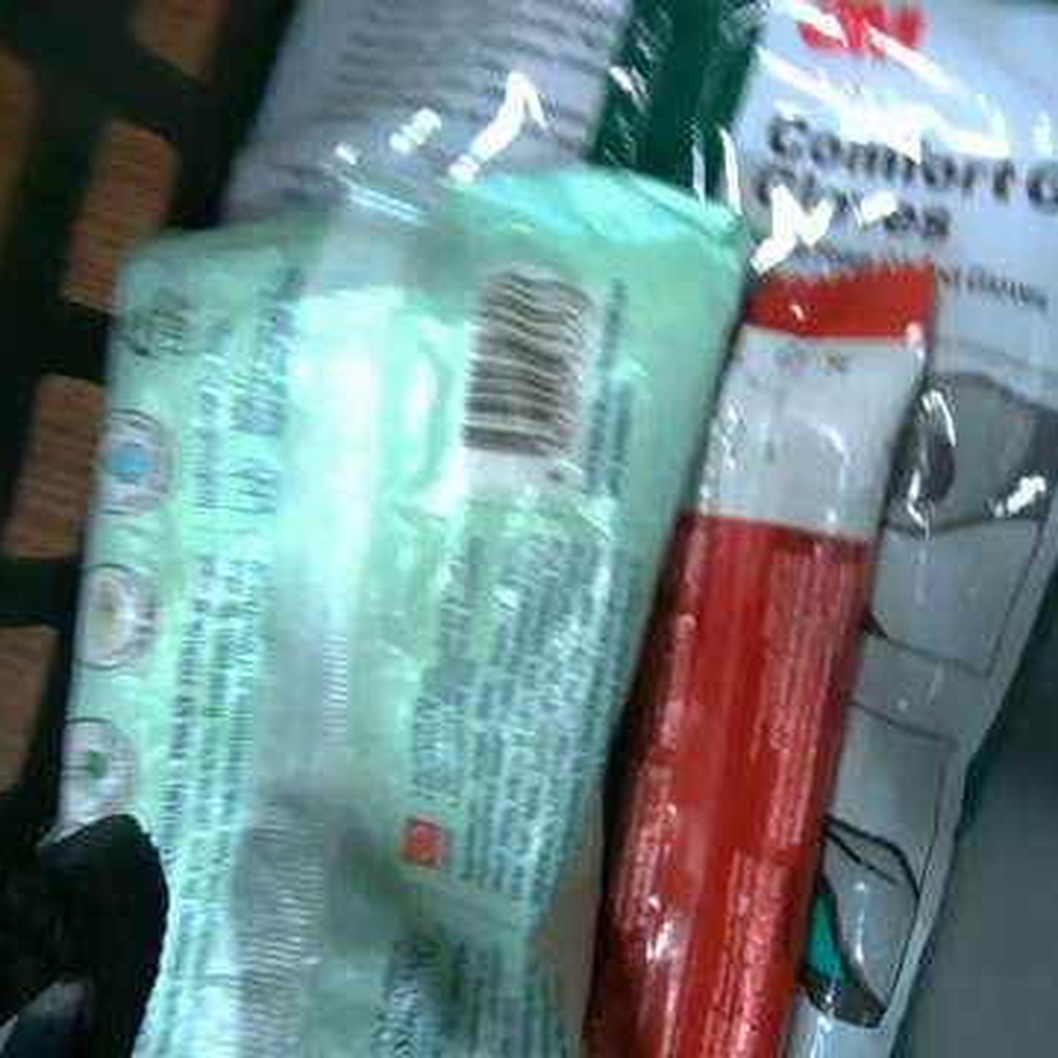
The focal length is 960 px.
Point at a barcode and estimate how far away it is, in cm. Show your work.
Location: (530, 321)
Edges: (472, 358), (583, 371)
Span in the image = sqrt((583 - 472)^2 + (371 - 358)^2) = 112 px
Real span ≈ 1.3 cm
Distance from the camera = focal length * real span / span in the image = 960 * 1.3 / 112 = 11.1 cm
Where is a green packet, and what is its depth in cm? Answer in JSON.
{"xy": [412, 368], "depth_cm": 11.1}
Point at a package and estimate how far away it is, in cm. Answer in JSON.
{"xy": [753, 642], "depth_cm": 11.4}
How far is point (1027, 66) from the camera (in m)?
0.12
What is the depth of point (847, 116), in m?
0.12
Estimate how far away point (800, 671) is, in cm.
11.3
